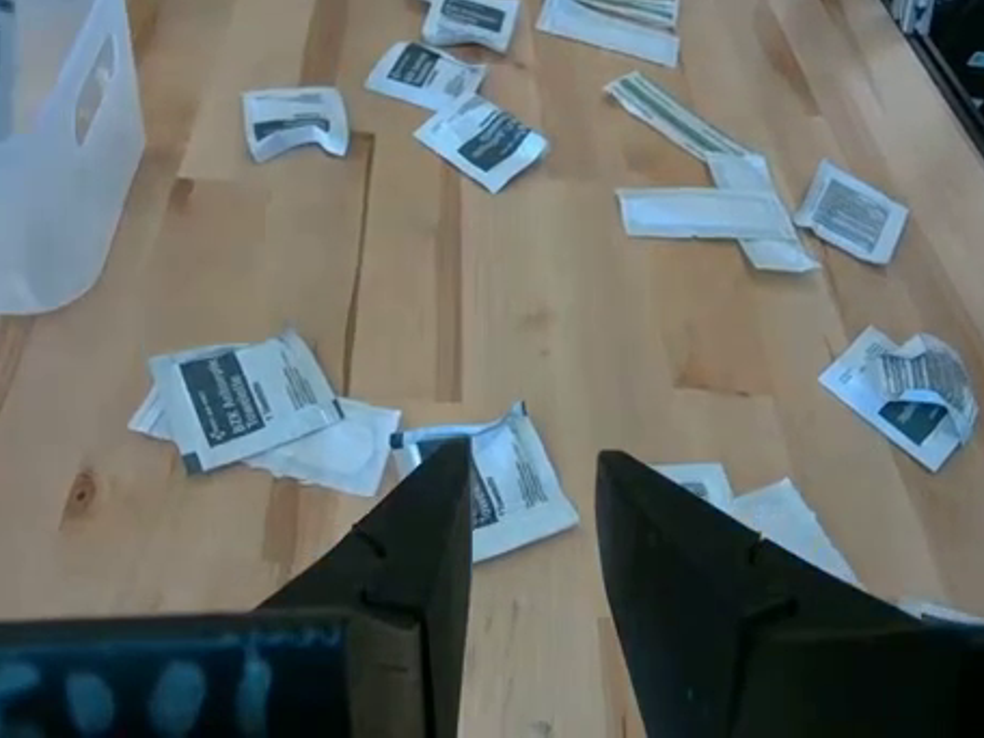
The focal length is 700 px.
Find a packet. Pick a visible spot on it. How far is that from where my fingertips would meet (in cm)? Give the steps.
Where the fingertips would meet: pixel (543, 479), depth ≈ 11.0 cm
Packet: pixel (292, 115), depth ≈ 35.1 cm
Forward = object depth − fingertip depth = 35.1 − 11.0 = 24.1 cm
Right of the fingertips ≈ -10.4 cm
Down from the fingertips ≈ -14.1 cm
Straight-line distance = √(forward² + right² + down²) = √(24.1² + (-10.4)² + (-14.1)²) = 29.8 cm
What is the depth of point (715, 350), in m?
0.304
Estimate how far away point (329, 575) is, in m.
0.067
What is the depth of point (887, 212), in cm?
37.2
